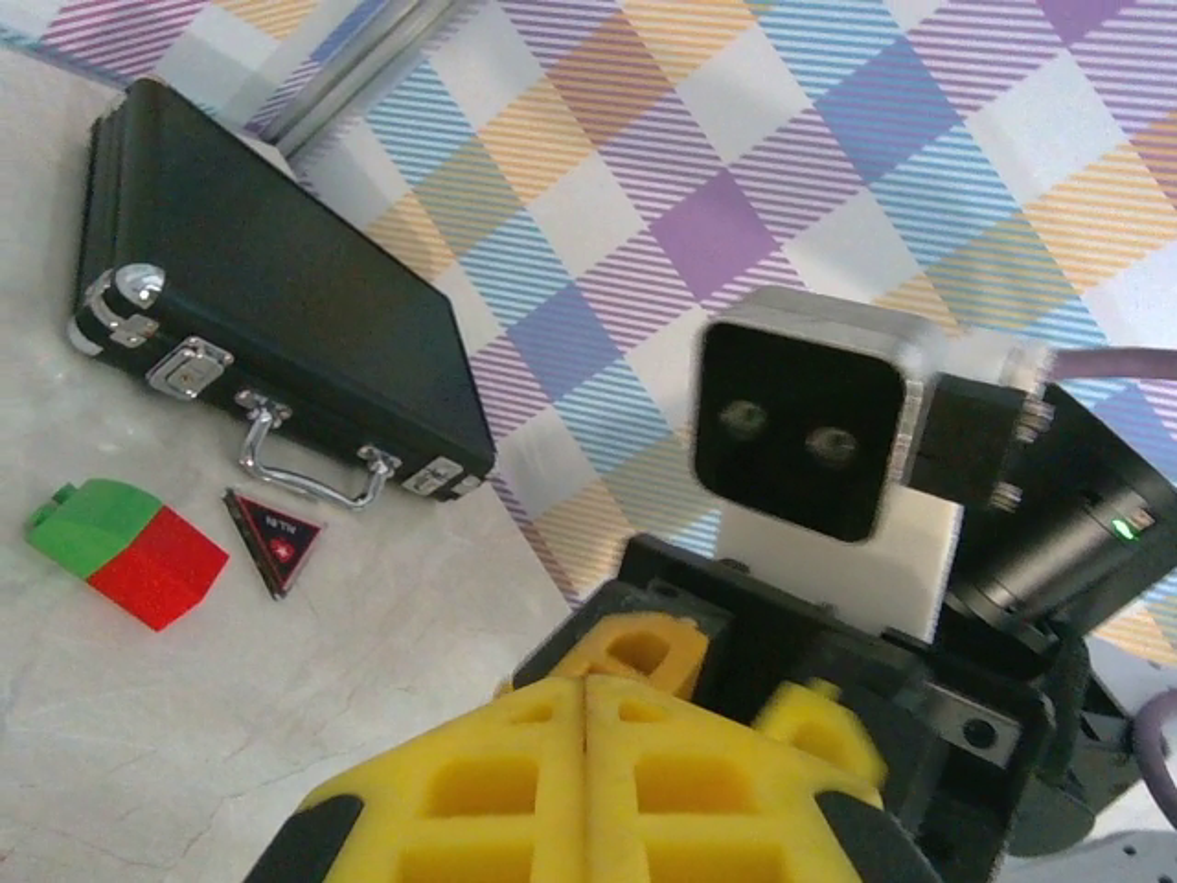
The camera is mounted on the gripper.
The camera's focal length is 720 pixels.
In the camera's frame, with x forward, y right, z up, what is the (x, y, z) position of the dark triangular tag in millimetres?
406, -168, -55
